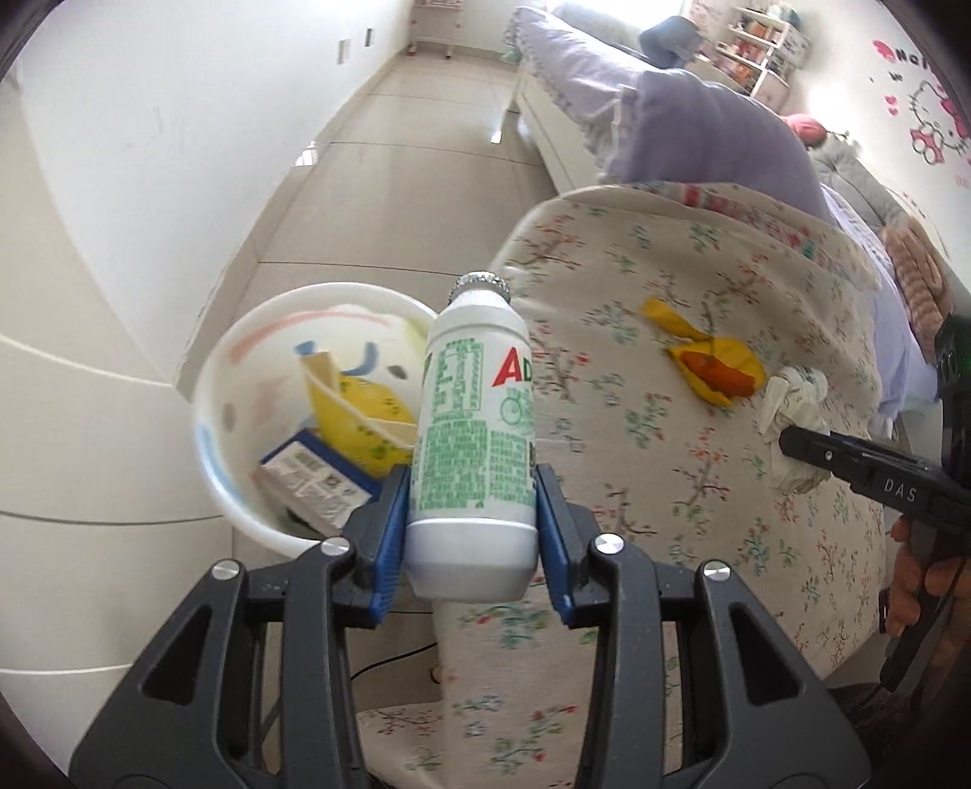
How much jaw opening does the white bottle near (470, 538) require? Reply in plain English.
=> A grasp on the white bottle near (470, 538) requires a jaw opening of about 3.4 cm.
